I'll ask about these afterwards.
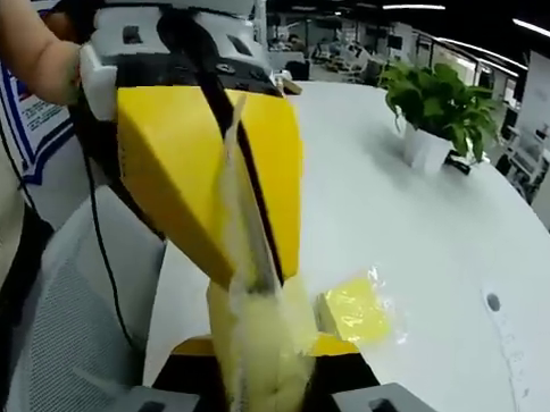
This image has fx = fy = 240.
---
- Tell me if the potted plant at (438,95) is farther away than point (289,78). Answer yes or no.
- No
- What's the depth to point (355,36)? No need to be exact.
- 432 centimeters
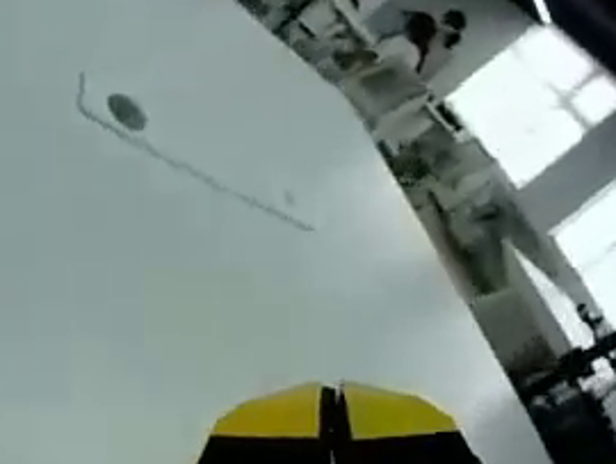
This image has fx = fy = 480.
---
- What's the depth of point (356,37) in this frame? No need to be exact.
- 299 centimeters
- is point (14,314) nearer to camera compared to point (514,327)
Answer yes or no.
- Yes
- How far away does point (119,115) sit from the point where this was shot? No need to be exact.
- 38 centimeters
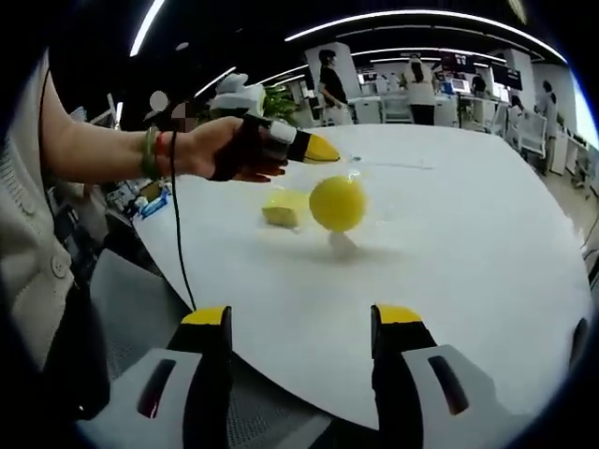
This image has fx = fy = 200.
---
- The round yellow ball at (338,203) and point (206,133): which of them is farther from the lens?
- The round yellow ball at (338,203)
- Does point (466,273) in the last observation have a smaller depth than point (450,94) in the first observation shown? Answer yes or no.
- Yes
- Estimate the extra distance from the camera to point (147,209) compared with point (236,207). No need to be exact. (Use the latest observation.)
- 24 centimeters
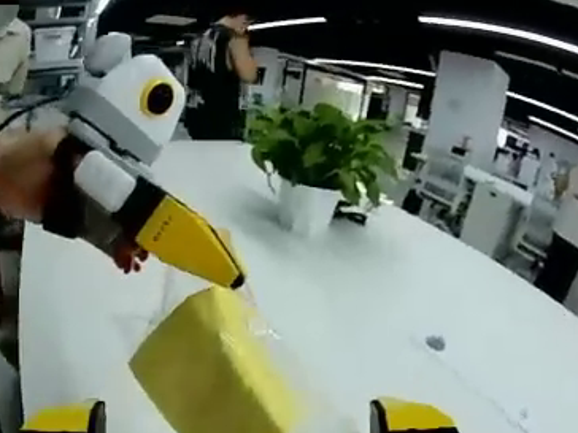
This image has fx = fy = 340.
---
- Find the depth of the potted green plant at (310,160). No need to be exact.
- 70 centimeters
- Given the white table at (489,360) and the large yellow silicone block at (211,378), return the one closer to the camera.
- The large yellow silicone block
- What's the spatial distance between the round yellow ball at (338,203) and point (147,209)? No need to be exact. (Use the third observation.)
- 101 centimeters
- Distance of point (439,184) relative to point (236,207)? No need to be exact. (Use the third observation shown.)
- 55 centimeters
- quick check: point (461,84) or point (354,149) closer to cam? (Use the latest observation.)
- Point (354,149)
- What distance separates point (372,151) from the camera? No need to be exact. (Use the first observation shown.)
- 70 centimeters
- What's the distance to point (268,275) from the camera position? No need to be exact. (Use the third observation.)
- 32 centimeters
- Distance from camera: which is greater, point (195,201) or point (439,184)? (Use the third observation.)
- Point (195,201)
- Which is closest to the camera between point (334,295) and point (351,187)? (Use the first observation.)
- Point (334,295)
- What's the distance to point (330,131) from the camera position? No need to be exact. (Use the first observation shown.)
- 82 centimeters
